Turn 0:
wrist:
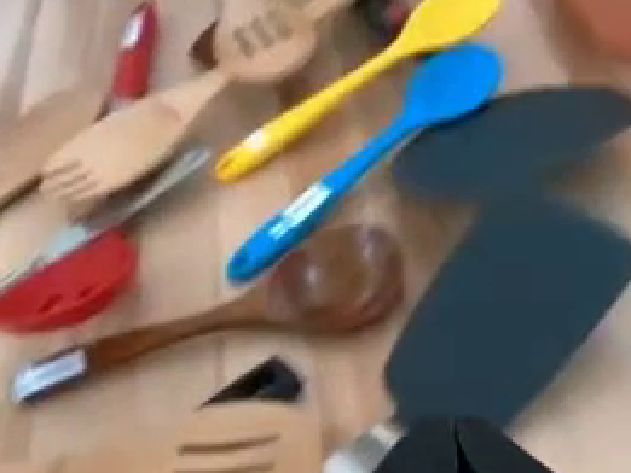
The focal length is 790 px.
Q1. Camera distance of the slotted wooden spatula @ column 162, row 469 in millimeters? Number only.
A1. 310

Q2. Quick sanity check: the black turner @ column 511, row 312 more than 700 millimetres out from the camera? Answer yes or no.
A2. No.

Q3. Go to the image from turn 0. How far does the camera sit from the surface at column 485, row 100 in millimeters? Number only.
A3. 449

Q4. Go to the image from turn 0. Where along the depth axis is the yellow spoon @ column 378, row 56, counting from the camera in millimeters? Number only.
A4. 478

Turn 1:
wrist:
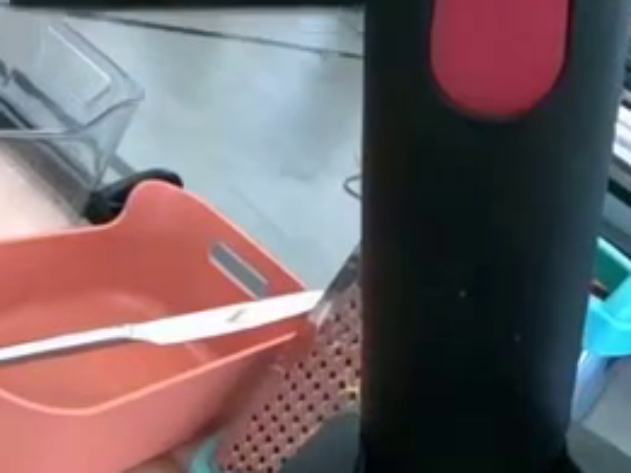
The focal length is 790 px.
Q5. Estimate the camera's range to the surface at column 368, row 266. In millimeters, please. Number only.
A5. 82

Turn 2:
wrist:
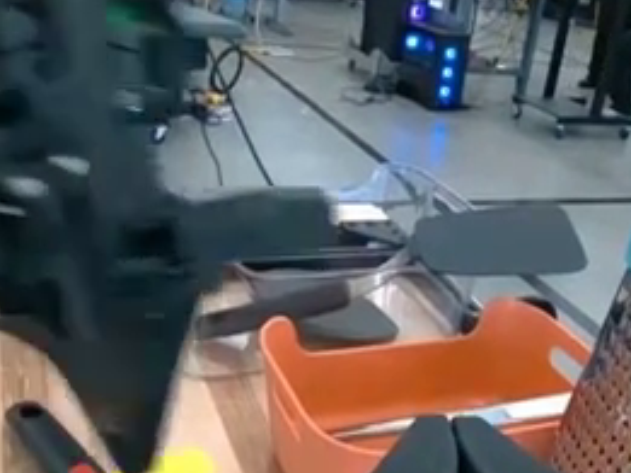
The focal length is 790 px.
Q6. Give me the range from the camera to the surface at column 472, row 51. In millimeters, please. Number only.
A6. 4914

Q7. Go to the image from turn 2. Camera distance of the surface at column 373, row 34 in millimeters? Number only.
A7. 5150

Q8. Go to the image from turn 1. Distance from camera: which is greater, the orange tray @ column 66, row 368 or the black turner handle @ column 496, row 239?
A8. orange tray

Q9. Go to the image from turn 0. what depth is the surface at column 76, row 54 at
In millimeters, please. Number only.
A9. 596

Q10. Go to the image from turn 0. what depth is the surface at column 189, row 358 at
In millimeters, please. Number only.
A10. 389

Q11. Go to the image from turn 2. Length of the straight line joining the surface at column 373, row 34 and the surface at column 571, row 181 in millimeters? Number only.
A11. 1842

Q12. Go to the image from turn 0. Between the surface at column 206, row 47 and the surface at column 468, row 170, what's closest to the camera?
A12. surface at column 468, row 170

